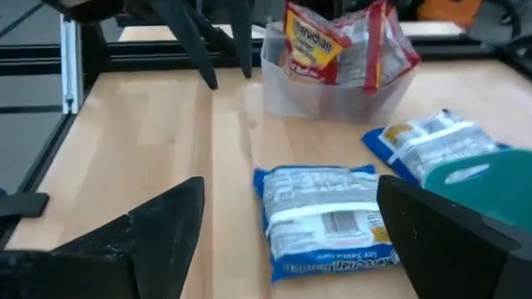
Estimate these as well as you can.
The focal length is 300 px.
Which way should the camera pan to push the teal bin at (501,182) out of the frame as quickly as possible: left or right?
left
Which side of the image has the teal bin at (501,182) in it, left or right?
right
